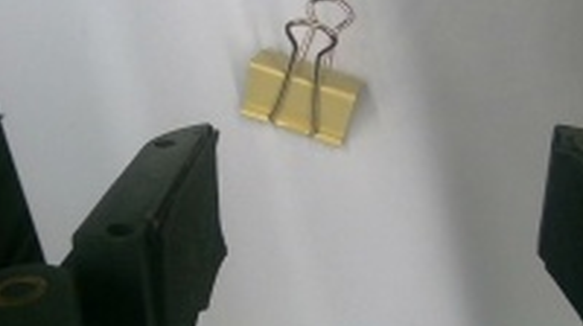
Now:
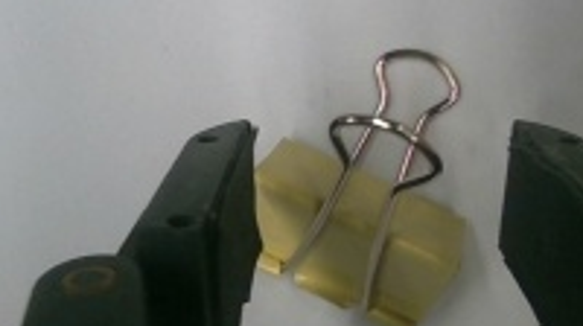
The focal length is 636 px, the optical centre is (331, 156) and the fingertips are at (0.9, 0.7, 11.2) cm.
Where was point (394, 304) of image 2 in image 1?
[327, 125]
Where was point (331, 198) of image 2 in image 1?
[288, 69]
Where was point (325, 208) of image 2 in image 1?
[286, 75]
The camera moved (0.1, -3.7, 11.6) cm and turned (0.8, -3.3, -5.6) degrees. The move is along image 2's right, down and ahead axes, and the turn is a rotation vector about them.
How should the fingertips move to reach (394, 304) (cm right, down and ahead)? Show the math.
In image 1: (327, 125)
Lens distortion: small
Corrected for the turn = (327, 125) rotated by (-0.8, 3.3, 5.6) degrees = (366, 135)
Parallax in y = 135 - 304 = -169 px
Pixels from centre = 135 - 156 = -21 px
Depth = (focal length * move down - pixels from centre * move ahead) / parallax = (636 * (-3.7) - (-21) * 11.6) / (-169) = (-2353.2 - (-243.6)) / (-169) = -2109.6 / (-169) = 12.5 cm
Right of the camera = (x - centre x) * depth / focal length = (394 - 331) * 12.5 / 636 = 1.2 cm
Down from the camera = (y - centre y) * depth / focal length = (304 - 156) * 12.5 / 636 = 2.9 cm
From the fingertips = (right, down, depth) - fingertips = (1.2, 2.9, 12.5) - (0.9, 0.7, 11.2) = (0.3, 2.2, 1.3) cm
Between the fingers? no
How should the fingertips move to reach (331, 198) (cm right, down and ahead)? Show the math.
In image 1: (288, 69)
Lens distortion: small
Corrected for the turn = (288, 69) rotated by (-0.8, 3.3, 5.6) degrees = (333, 76)
Parallax in y = 76 - 198 = -122 px
Pixels from centre = 76 - 156 = -80 px
Depth = (focal length * move down - pixels from centre * move ahead) / parallax = (636 * (-3.7) - (-80) * 11.6) / (-122) = (-2353.2 - (-928)) / (-122) = -1425.2 / (-122) = 11.7 cm
Right of the camera = (x - centre x) * depth / focal length = (331 - 331) * 11.7 / 636 = 0.0 cm
Down from the camera = (y - centre y) * depth / focal length = (198 - 156) * 11.7 / 636 = 0.8 cm
From the fingertips = (right, down, depth) - fingertips = (0.0, 0.8, 11.7) - (0.9, 0.7, 11.2) = (-0.9, 0.1, 0.5) cm
Between the fingers? yes
